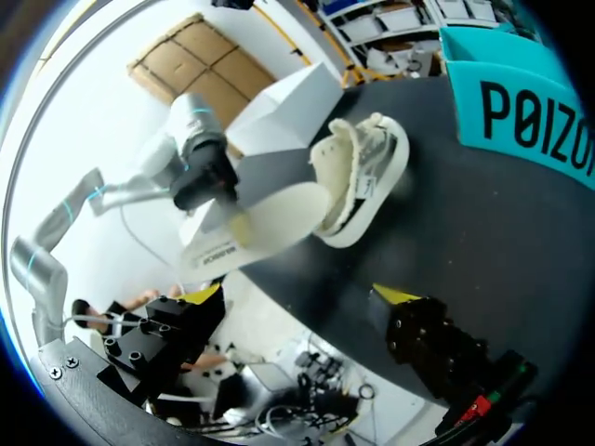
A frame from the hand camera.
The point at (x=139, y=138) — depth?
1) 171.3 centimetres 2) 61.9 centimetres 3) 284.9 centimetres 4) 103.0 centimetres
4
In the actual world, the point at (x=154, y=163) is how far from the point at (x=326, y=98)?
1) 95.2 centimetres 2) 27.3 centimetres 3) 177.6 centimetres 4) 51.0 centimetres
4
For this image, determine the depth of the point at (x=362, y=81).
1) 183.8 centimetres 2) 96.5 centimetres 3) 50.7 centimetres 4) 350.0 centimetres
1
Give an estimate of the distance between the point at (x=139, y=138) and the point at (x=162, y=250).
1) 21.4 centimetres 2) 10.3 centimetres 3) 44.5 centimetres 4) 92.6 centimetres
4
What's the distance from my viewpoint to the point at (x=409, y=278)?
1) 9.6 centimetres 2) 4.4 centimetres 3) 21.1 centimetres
3
